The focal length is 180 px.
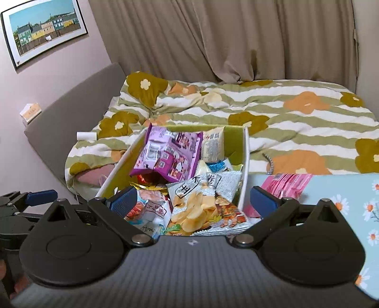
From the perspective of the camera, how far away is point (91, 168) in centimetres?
80.3

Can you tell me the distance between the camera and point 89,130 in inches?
45.34

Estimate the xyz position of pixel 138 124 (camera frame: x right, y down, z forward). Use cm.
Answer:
(-32.8, -13.4, 103.2)

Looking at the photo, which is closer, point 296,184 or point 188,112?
point 296,184

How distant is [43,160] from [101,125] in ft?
1.642

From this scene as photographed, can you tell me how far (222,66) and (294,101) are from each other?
2.029 ft

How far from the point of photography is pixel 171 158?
28.4cm

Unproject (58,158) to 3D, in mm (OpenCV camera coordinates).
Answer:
(-915, 73, 956)

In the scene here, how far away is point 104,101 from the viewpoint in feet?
4.234

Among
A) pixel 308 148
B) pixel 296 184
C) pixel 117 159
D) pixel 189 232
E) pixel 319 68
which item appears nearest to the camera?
pixel 189 232

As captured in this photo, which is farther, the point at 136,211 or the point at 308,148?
the point at 308,148

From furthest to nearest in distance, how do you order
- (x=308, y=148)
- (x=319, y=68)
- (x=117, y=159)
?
1. (x=319, y=68)
2. (x=117, y=159)
3. (x=308, y=148)

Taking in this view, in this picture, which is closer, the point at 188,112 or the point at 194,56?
the point at 188,112

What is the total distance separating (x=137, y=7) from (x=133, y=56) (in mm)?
483

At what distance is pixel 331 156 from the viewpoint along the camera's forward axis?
21.83 inches

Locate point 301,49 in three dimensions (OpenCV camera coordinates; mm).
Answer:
(810, -727, 993)

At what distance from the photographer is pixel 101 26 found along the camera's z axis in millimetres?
1205

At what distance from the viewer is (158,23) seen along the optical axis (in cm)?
116.2

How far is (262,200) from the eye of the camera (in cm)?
10.7

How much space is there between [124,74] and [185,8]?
0.862 m

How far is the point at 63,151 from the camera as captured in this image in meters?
0.983

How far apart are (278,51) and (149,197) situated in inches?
52.02

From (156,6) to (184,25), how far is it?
0.296 m
